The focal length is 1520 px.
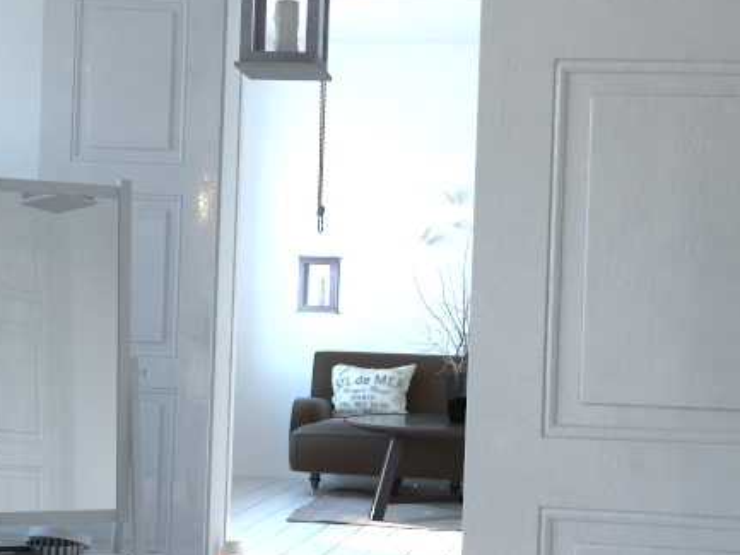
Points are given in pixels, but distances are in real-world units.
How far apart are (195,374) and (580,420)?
11.0 ft

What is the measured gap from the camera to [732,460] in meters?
2.36

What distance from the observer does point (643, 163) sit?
240 cm

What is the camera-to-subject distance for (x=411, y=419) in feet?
27.4

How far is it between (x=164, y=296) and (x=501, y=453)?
3373mm

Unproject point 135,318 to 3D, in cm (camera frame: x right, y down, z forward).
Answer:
(-87, 15, 564)

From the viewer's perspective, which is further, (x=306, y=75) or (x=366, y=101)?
(x=366, y=101)

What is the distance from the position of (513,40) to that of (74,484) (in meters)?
2.96

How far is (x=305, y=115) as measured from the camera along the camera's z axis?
9.77 meters

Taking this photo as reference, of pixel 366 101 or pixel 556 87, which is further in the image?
pixel 366 101

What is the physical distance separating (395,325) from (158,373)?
411 cm

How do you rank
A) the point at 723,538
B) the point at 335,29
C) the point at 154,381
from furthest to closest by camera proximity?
1. the point at 335,29
2. the point at 154,381
3. the point at 723,538

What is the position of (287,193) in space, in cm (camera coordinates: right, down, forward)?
(-53, -54, 978)

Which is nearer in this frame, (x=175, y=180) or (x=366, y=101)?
(x=175, y=180)

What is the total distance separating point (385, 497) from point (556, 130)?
559 cm

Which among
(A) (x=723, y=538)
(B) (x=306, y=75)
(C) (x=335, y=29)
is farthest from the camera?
(C) (x=335, y=29)

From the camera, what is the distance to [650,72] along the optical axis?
2.41 meters

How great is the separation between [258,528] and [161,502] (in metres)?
1.87

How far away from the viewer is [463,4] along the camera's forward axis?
845 cm

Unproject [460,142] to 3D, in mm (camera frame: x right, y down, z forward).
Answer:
(574, -852, 9601)

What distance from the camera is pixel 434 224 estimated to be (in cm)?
961

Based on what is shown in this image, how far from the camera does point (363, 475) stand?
28.6 feet

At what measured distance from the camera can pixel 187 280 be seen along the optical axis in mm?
5639
